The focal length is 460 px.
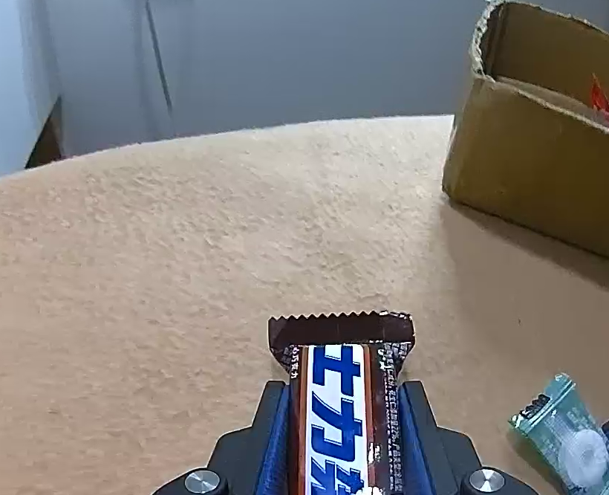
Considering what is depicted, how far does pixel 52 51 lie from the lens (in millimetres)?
510

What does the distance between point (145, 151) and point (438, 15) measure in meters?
0.543

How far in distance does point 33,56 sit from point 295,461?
560mm

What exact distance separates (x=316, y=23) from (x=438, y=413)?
569mm

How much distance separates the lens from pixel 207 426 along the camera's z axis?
0.123m

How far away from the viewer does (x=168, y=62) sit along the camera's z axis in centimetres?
56.9

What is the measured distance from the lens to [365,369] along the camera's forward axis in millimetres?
110

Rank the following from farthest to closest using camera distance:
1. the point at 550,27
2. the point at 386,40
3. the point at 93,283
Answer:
the point at 386,40, the point at 550,27, the point at 93,283

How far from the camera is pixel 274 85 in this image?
627 millimetres

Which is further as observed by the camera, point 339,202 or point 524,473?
point 339,202

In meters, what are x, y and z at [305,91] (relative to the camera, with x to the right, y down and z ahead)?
(-0.001, -0.228, 0.643)

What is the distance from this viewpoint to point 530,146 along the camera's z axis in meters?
0.153

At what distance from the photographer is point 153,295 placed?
155 mm

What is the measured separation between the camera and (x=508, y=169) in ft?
0.546

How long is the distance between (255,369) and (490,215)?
0.399ft

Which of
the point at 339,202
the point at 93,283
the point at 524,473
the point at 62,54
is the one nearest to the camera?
the point at 524,473

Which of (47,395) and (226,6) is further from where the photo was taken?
(226,6)

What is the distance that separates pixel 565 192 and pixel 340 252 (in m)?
0.093

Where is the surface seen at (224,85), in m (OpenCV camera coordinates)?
(-0.115, -0.229, 0.611)

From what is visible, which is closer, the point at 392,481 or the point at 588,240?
the point at 392,481

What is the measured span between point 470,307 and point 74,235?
0.159 metres

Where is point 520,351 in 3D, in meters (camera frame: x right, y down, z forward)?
(0.074, 0.035, 0.141)

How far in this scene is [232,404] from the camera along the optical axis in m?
0.128
